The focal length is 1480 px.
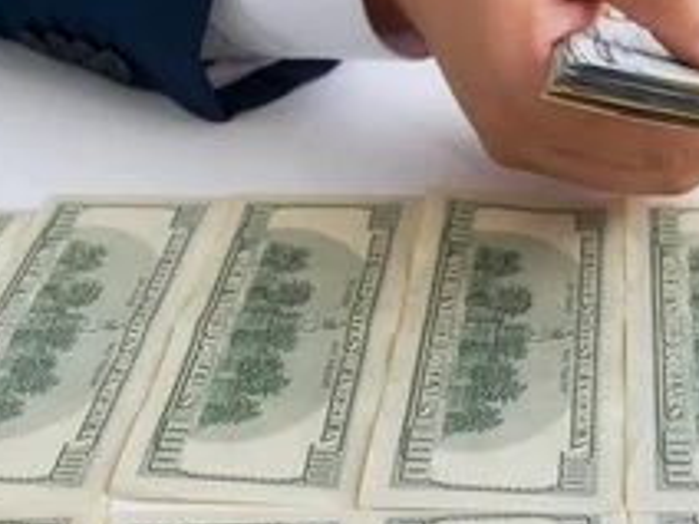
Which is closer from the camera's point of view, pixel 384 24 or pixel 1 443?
pixel 1 443

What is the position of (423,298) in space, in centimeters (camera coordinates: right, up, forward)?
(3, -1, 59)

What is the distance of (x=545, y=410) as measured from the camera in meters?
0.53

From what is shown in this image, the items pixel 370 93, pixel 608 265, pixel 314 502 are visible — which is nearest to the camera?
pixel 314 502

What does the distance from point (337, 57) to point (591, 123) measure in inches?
5.9

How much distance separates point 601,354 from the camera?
1.82 ft

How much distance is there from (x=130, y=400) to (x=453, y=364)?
117mm

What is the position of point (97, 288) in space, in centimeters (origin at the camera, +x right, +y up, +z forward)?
(-10, -1, 61)

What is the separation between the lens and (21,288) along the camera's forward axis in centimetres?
61

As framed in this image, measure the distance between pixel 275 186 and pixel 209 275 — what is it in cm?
8

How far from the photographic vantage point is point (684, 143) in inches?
23.8

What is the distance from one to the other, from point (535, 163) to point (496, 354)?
113 millimetres

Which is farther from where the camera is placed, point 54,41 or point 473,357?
point 54,41

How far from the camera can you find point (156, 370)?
561 mm

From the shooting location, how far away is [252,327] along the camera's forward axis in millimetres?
581

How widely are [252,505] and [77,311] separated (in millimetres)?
141

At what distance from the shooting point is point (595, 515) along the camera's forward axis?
1.56ft

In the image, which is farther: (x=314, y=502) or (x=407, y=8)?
(x=407, y=8)

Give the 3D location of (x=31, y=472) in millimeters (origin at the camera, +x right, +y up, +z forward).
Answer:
(-105, -70, 515)

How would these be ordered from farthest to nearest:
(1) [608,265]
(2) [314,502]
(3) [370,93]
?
(3) [370,93] > (1) [608,265] > (2) [314,502]

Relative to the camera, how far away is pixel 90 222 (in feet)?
2.12

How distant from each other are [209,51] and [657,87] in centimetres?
24

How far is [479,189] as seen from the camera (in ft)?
2.16
